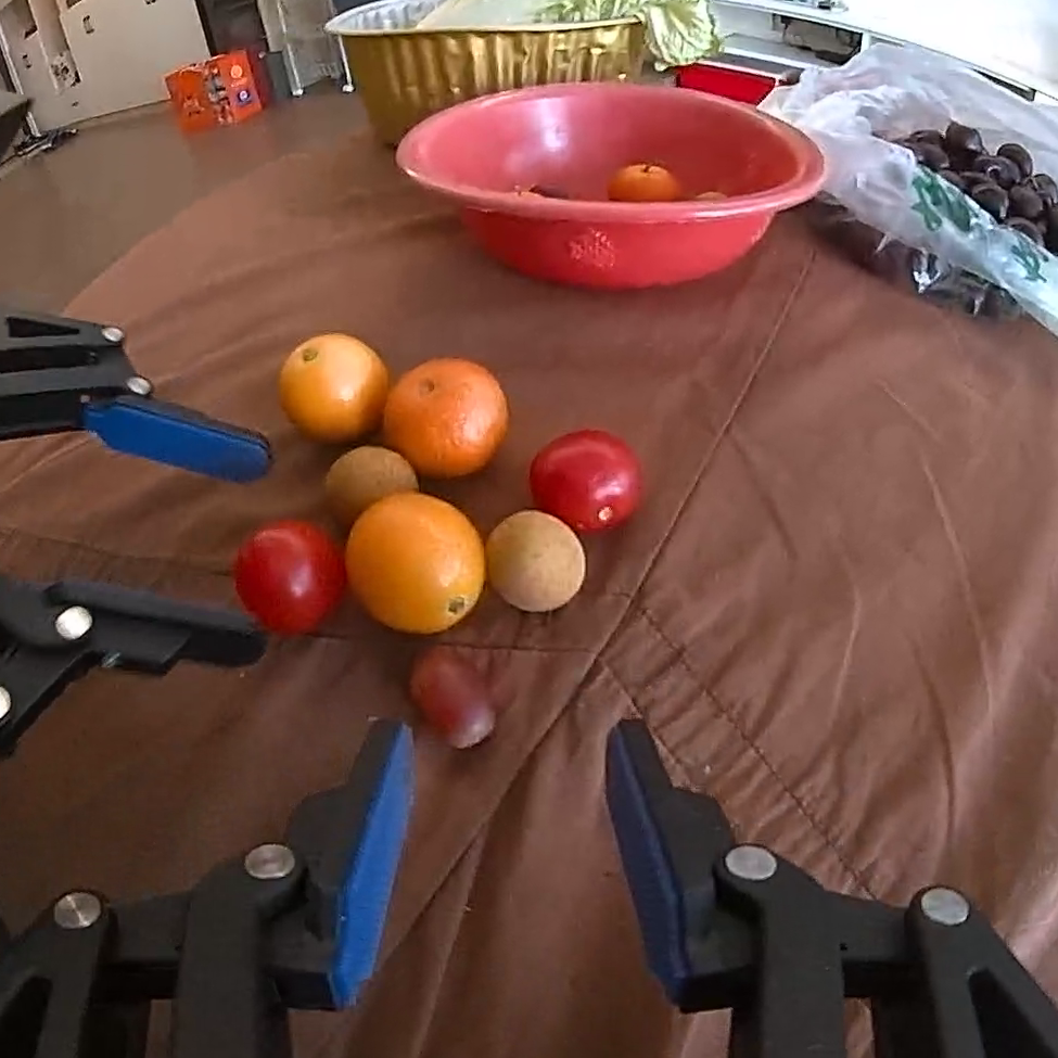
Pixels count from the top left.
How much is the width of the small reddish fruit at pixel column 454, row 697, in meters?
around 0.019 meters

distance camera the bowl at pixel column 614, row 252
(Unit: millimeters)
around 231 millimeters

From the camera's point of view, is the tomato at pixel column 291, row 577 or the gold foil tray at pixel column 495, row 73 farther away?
the gold foil tray

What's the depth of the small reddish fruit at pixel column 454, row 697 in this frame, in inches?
around 6.1 inches

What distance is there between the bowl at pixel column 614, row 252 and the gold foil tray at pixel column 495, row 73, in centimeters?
around 20.9 centimeters

